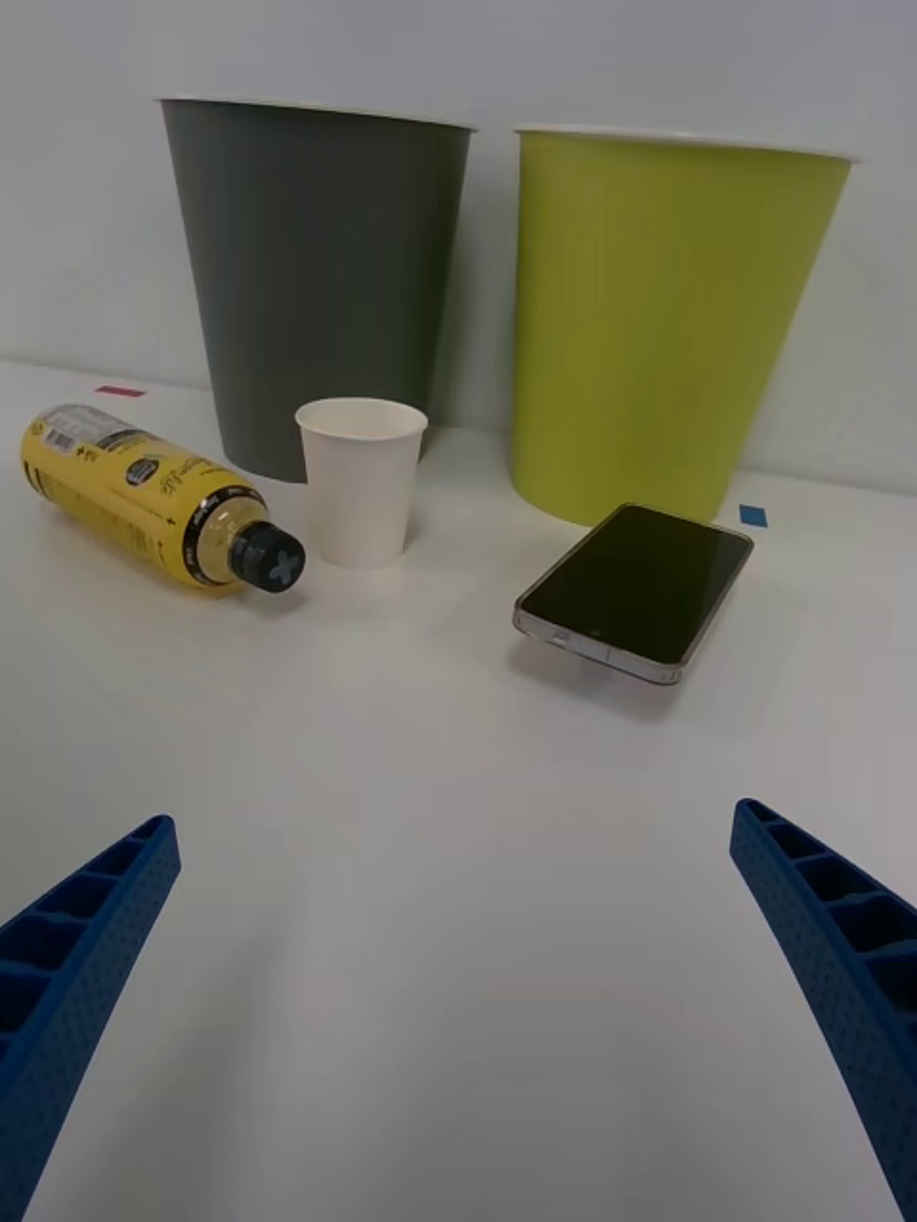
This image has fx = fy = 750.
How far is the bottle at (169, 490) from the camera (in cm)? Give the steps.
Actual span ≈ 6.1 cm
Opposite edges: (136, 557), (188, 453)
Span in the image = sqrt((188 - 136)^2 + (557 - 453)^2) = 116 px
Distance = focal length * actual span / span in the image = 750 * 6.1 / 116 = 39.4 cm
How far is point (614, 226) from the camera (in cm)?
40.7
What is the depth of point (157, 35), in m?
0.567
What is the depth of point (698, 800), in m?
0.296
